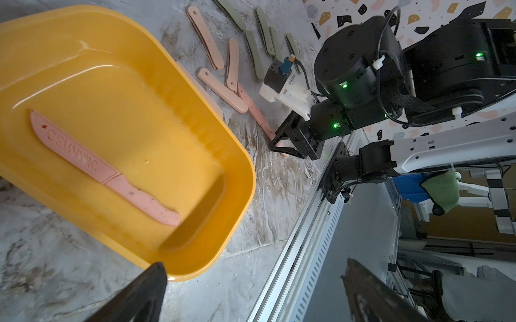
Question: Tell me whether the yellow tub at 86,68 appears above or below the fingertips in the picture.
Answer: above

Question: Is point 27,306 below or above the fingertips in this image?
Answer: below

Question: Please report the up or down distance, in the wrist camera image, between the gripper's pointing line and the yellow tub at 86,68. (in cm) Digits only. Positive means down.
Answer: -8.9

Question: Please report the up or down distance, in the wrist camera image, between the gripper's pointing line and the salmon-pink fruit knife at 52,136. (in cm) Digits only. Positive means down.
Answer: -3.5

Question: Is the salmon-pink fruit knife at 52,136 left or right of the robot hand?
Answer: left

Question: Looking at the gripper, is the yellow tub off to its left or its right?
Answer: left

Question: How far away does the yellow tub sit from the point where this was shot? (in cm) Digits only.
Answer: 19.5

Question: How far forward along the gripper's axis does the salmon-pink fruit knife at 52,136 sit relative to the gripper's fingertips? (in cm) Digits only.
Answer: 10.3

